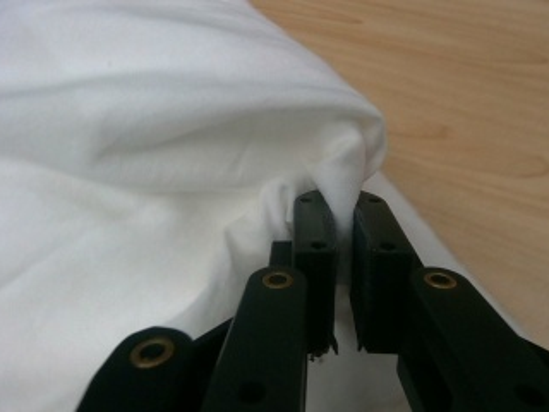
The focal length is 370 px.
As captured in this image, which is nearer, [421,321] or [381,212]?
[421,321]

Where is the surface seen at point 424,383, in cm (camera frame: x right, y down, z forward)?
(2.7, 3.2, 6.4)

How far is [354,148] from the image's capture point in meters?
0.11

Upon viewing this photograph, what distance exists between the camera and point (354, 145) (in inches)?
4.45

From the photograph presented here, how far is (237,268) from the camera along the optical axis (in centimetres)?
11.9

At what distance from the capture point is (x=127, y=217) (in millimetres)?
148

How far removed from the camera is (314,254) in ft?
0.25

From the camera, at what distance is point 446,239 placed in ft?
0.43

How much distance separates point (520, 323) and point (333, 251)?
0.08m

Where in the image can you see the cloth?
[110, 129]

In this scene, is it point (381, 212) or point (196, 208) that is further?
point (196, 208)

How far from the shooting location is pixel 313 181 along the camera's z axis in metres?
0.11

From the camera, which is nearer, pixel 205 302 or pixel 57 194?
pixel 205 302

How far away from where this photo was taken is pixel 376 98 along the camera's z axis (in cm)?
17.7

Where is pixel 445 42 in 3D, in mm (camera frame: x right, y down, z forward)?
(90, -86, 189)

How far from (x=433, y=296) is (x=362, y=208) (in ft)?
0.11

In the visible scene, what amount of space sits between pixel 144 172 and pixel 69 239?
3.9 cm

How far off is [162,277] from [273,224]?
46 millimetres
